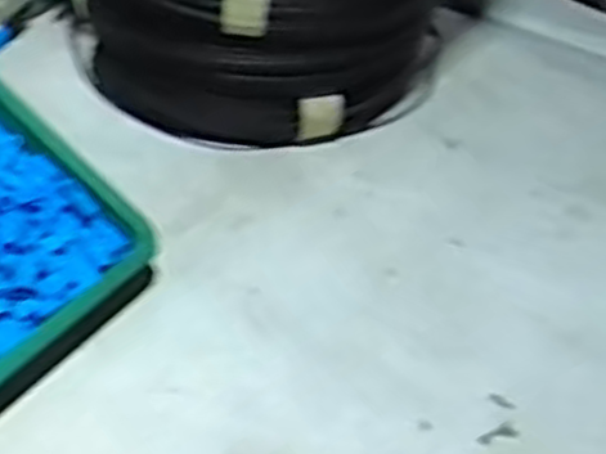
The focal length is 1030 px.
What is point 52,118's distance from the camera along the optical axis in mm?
743

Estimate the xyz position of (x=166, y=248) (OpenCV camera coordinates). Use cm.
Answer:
(-8.4, 1.3, 62.5)

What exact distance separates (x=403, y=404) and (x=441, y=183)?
0.195 m

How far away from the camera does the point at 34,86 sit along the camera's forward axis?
764 millimetres

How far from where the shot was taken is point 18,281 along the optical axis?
0.534 meters

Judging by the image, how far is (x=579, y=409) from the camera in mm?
569

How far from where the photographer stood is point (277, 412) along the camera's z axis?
1.756 ft

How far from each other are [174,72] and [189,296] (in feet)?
0.584

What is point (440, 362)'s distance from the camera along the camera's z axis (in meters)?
0.581

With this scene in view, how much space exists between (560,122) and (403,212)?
16.4 centimetres

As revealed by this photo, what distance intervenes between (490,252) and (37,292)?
28.0 cm

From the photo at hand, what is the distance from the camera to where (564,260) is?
66.4 centimetres

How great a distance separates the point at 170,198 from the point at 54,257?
13.4 centimetres

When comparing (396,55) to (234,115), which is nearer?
(234,115)

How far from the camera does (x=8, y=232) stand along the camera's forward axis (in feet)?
1.809

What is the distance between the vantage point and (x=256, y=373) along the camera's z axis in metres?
0.554

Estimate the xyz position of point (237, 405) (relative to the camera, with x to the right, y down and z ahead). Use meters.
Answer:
(-0.035, 0.092, 0.537)

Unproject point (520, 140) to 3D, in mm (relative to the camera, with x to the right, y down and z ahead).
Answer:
(144, -60, 753)

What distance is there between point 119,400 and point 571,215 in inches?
12.90
